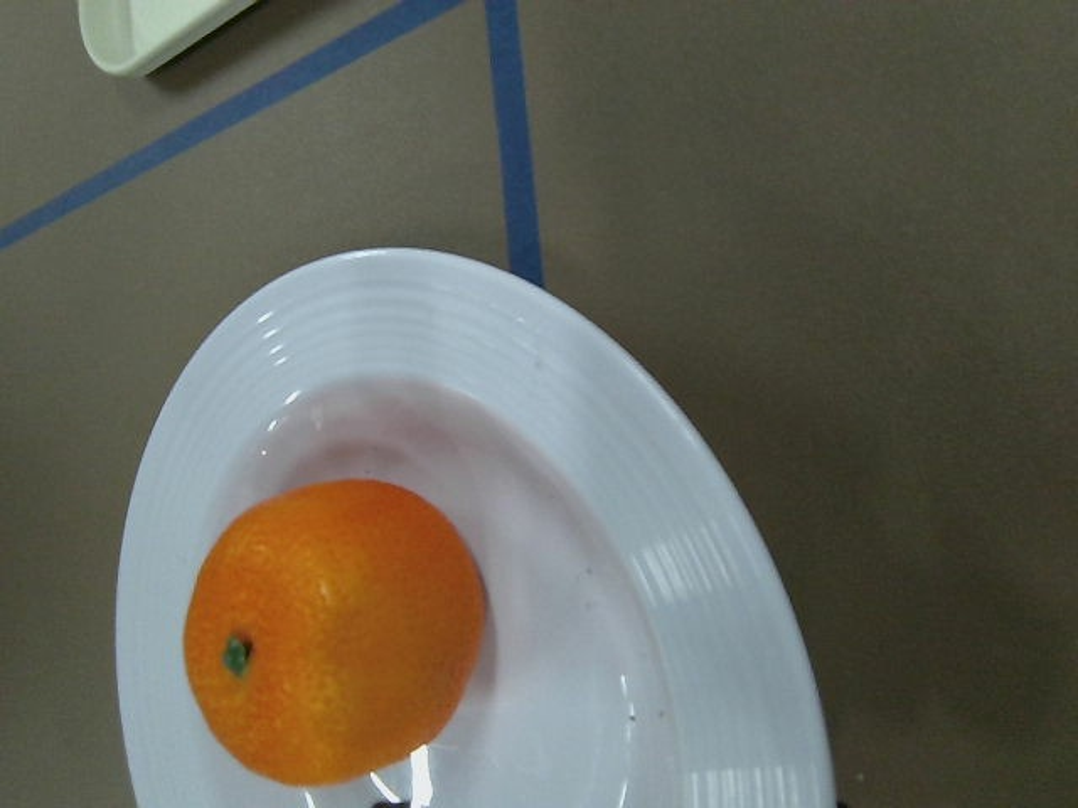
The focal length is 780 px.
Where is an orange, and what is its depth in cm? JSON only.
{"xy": [339, 610], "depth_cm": 16.6}
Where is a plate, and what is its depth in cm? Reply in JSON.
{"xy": [642, 677], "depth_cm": 16.5}
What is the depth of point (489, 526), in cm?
19.0
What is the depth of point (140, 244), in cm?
30.8
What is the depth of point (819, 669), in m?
0.162
